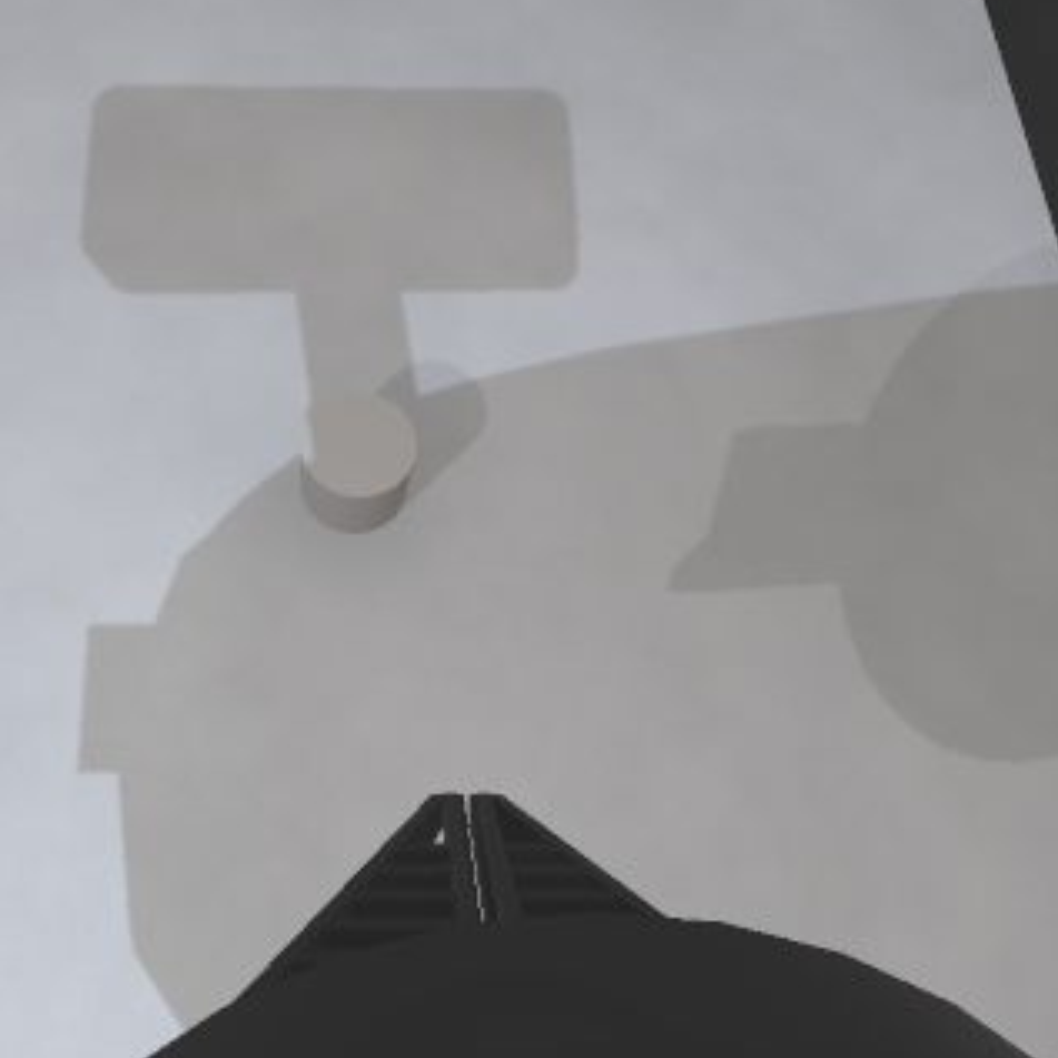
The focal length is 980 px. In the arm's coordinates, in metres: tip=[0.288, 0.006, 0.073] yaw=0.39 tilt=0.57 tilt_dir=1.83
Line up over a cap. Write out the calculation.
Cap: at (355, 462)
Spot straight below the gripper: (419, 844)
Error right in the image ~ -0.016 m
Error up in the image ~ 0.072 m
Image right, in the arm's axes = (cos(yaw), sin(yaw)) = (cos(0.39), sin(0.39)) = (0.925, 0.380)
Image up, in the arm's axes = (-sin(yaw), cos(yaw)) = (-0.380, 0.925)
Move = error right * image right + error up * image up = -0.016 * (0.925, 0.380) + 0.072 * (-0.380, 0.925) = (-0.042, 0.061) m
New position = tip + move = (0.288, 0.006) + (-0.042, 0.061) = (0.246, 0.067) m
Distance to move = sqrt((-0.042)**2 + 0.061**2) = 0.074 m
Lined up before moving (within 0.02 m)? 0.074 >= 0.02, so no
